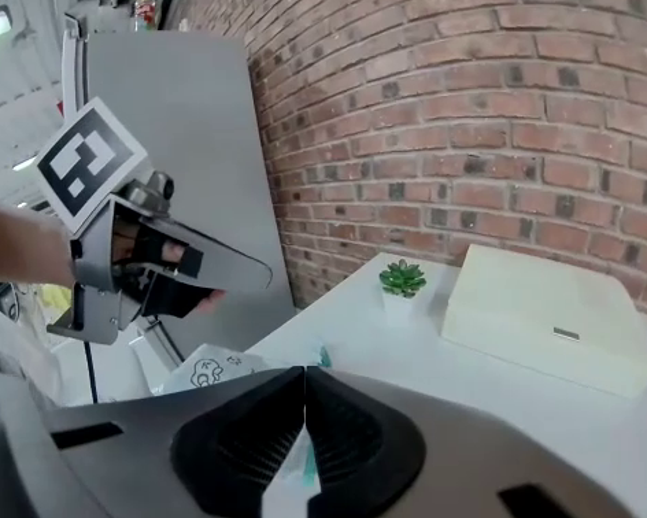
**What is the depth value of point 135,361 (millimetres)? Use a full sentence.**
Point 135,361 appears at a camera distance of 628 millimetres.

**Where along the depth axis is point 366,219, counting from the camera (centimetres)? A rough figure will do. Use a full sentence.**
The depth of point 366,219 is 58 centimetres.

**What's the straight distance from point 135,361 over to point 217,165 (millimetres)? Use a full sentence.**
The 3D distance between point 135,361 and point 217,165 comes to 885 millimetres.

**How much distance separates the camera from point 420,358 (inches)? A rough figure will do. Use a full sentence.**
In camera coordinates, point 420,358 has a depth of 10 inches.

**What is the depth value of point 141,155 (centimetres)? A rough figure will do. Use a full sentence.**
From the viewpoint of this photo, point 141,155 is 9 centimetres away.

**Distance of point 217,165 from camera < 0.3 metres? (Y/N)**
N

